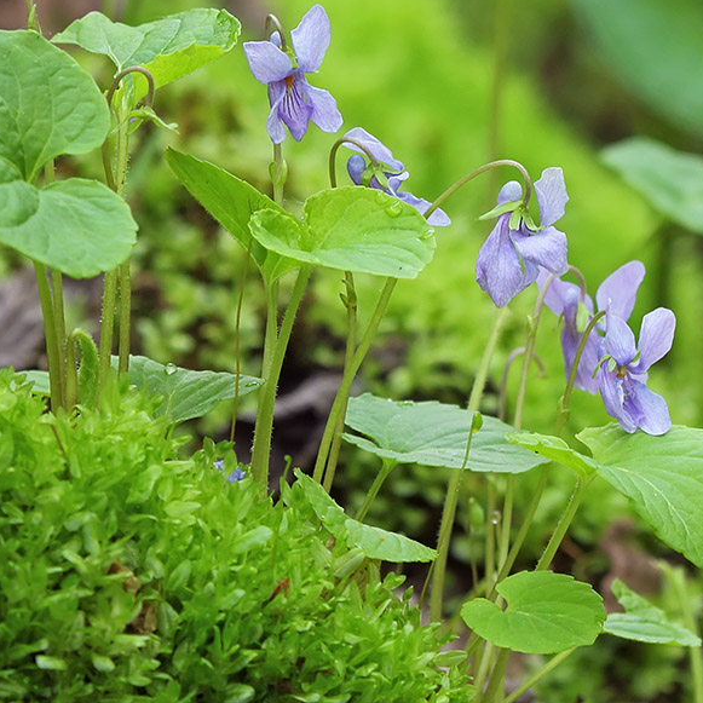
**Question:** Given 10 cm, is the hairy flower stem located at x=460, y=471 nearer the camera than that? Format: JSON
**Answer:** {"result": false}

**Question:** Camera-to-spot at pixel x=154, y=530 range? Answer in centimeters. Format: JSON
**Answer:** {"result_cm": 18.2}

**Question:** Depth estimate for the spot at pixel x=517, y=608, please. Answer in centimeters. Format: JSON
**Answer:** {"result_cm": 19.3}

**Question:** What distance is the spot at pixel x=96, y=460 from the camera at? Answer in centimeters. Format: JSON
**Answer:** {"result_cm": 18.2}

